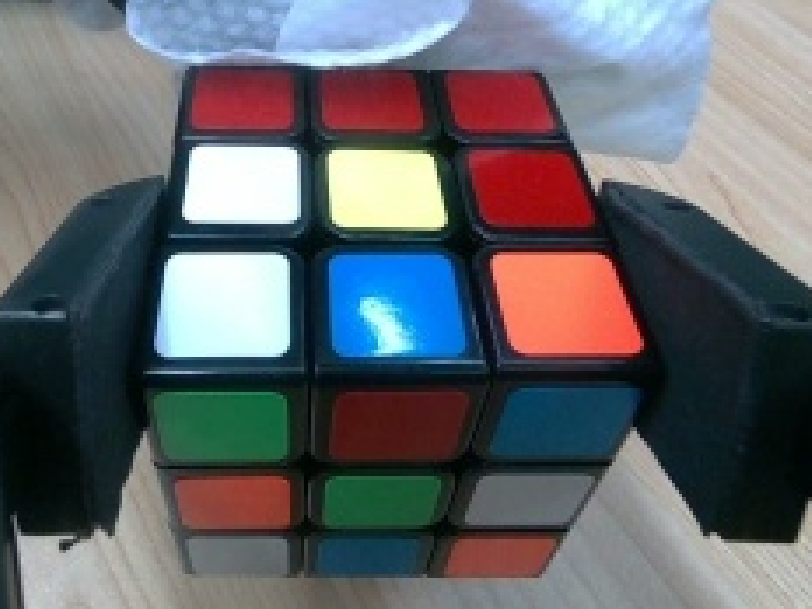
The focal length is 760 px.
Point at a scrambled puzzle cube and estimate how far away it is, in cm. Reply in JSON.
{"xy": [400, 358], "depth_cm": 7.1}
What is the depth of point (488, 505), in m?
0.086
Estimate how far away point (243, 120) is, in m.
0.101
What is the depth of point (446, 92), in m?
0.107
